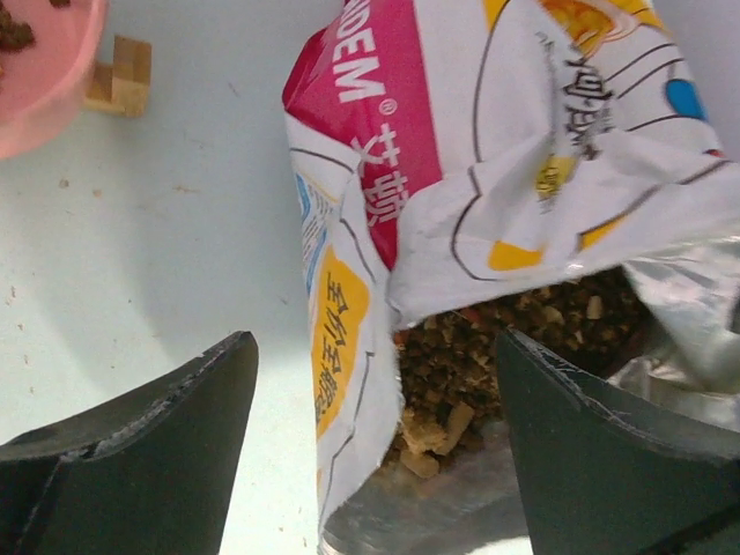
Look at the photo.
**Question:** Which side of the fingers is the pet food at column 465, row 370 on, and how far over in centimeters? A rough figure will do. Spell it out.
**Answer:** Right four centimetres

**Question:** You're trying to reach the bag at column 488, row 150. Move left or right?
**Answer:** Right

